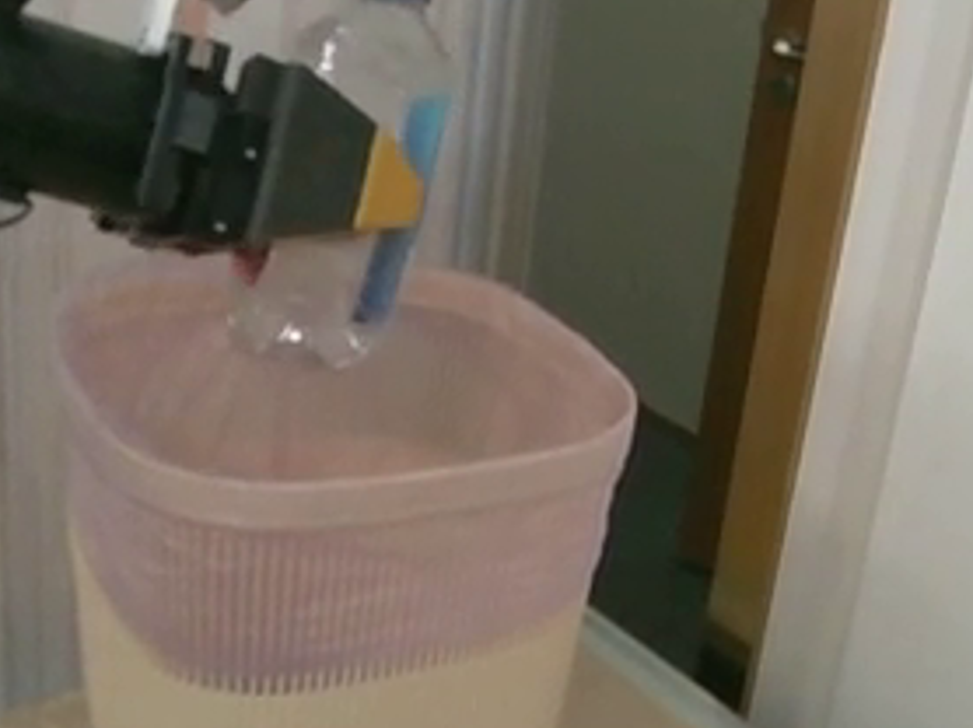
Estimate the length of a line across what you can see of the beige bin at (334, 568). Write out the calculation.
Actual size ≈ 22.4 cm
Opposite edges: (85, 651), (577, 624)
Size in the image = √((577 - 85)² + (651 - 624)²) = 493 px
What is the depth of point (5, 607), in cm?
90.6
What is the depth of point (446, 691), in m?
0.598
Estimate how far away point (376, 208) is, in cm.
46.0
